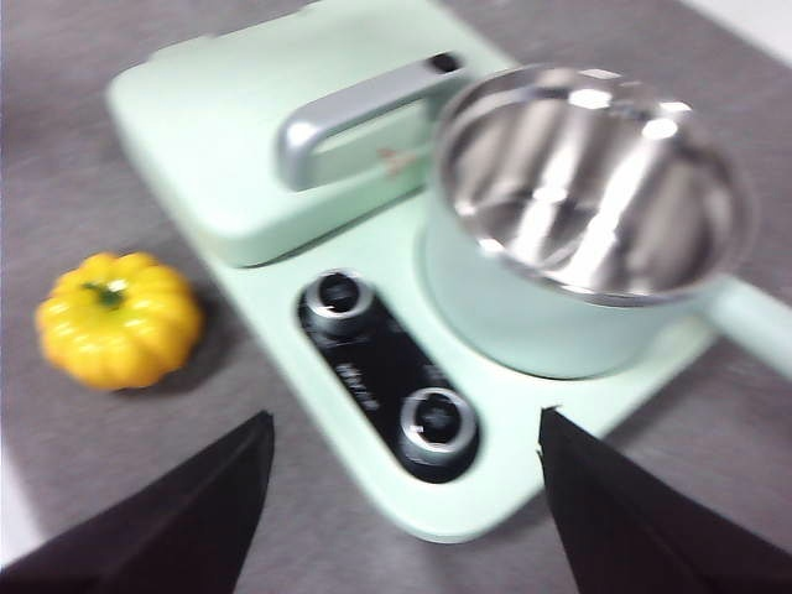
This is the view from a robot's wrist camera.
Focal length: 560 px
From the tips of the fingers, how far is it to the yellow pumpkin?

around 0.241 metres

